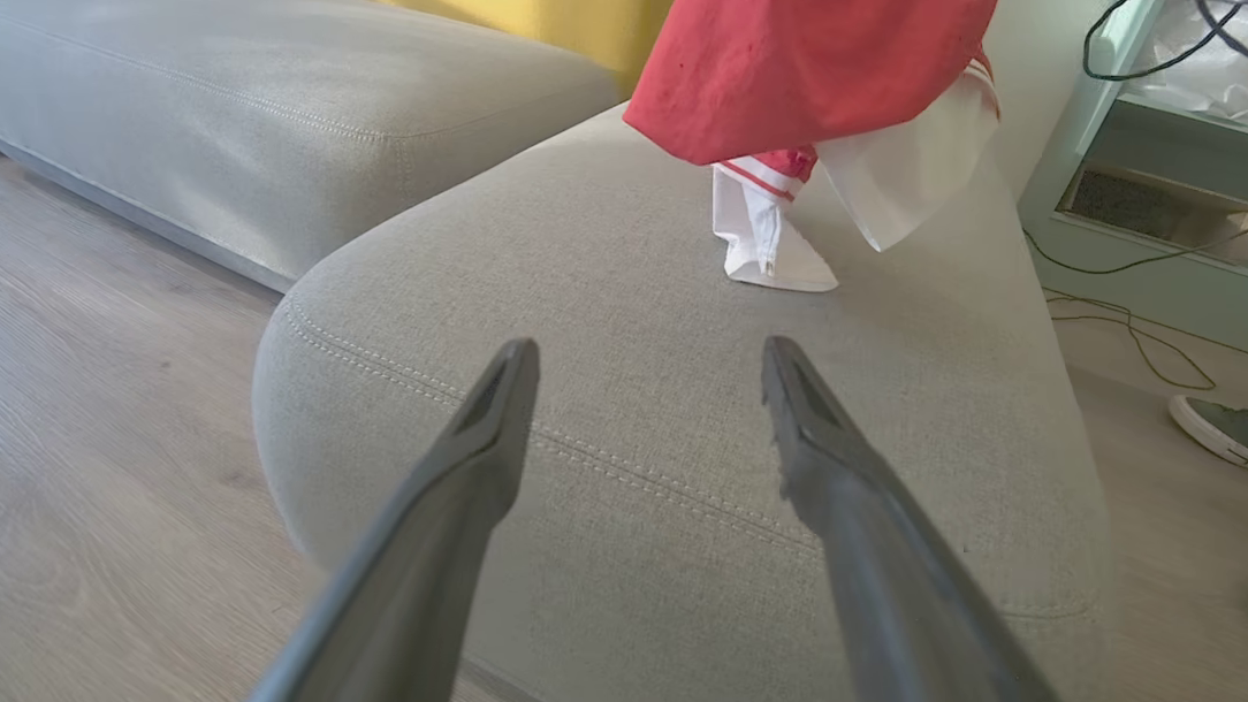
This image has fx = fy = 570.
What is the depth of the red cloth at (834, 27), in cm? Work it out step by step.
Actual span ≈ 13.8 cm
Endpoints: (663, 27), (986, 27)
Span in pixels = 986 − 663 = 323 px
Distance = focal length × actual span ÷ span in pixels = 570 × 13.8 ÷ 323 = 24.4 cm
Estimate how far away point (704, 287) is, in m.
0.369
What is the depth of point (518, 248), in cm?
38.8
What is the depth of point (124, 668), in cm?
43.6
